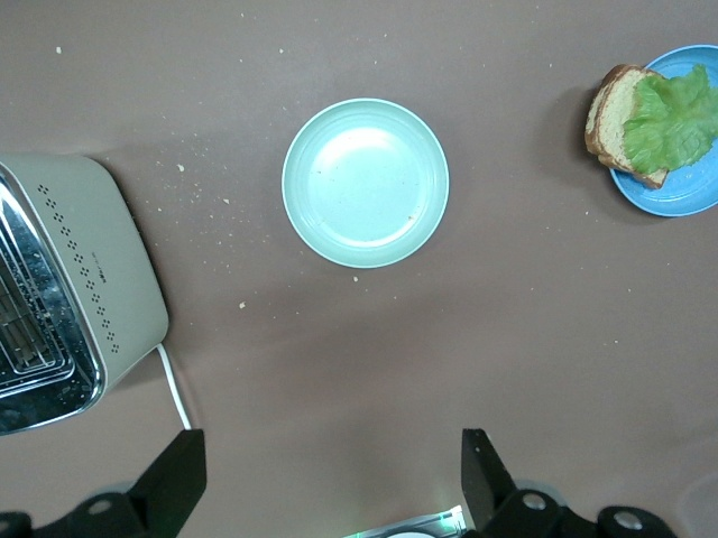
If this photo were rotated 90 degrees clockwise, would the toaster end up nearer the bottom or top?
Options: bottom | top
top
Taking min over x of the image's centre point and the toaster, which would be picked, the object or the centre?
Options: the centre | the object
the object
